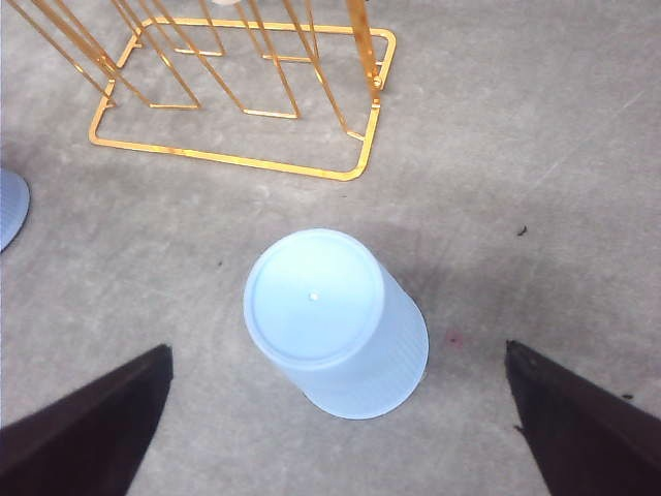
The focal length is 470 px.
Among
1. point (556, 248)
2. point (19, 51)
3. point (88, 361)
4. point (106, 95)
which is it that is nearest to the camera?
point (556, 248)

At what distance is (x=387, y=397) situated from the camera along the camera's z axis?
9.54 inches

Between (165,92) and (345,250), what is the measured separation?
0.272 m

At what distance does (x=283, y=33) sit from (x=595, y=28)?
0.229m

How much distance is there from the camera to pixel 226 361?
0.289m

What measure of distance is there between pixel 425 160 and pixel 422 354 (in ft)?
0.424

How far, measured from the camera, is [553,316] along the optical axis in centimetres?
26.2

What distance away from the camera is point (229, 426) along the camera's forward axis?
275mm

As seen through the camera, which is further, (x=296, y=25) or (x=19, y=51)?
(x=19, y=51)

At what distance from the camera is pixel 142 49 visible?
0.401 m

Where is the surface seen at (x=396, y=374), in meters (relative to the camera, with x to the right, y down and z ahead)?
(0.027, 0.060, 0.221)

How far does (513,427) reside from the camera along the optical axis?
24.6 centimetres

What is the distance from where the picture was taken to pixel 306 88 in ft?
1.156

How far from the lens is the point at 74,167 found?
0.369 metres

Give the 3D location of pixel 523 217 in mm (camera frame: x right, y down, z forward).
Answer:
(112, -18, 286)

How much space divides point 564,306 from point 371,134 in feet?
0.540

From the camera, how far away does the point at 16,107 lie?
1.334 feet

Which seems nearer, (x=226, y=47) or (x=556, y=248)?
(x=556, y=248)

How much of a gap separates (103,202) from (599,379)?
34.6cm

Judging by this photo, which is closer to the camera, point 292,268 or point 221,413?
point 292,268

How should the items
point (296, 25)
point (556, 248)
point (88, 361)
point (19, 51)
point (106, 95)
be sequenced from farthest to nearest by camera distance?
point (19, 51) > point (106, 95) > point (88, 361) > point (556, 248) > point (296, 25)

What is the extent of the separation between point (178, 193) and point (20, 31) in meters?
0.271

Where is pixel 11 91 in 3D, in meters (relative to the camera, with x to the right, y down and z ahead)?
(-0.291, -0.138, 0.415)
